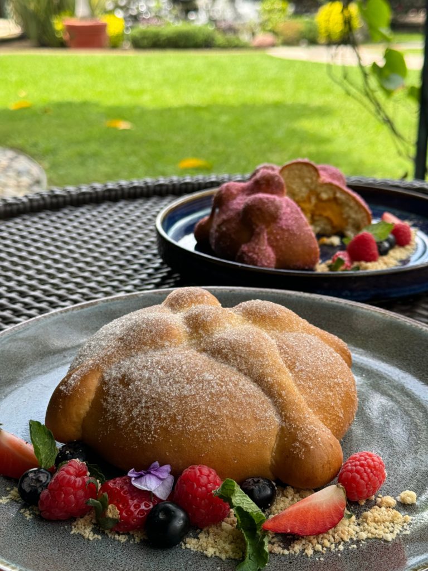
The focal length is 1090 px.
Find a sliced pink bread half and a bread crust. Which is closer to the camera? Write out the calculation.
Sliced pink bread half: pixel (325, 197), depth ≈ 67.3 cm
Bread crust: pixel (212, 390), depth ≈ 39.6 cm
Compare the depths: 39.6 < 67.3
Closer: bread crust
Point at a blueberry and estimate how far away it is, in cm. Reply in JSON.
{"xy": [166, 524], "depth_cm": 35.9}
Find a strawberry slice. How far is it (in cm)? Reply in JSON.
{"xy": [311, 513], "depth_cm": 36.6}
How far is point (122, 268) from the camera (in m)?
0.613
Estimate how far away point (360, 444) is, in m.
0.417
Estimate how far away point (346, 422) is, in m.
0.416
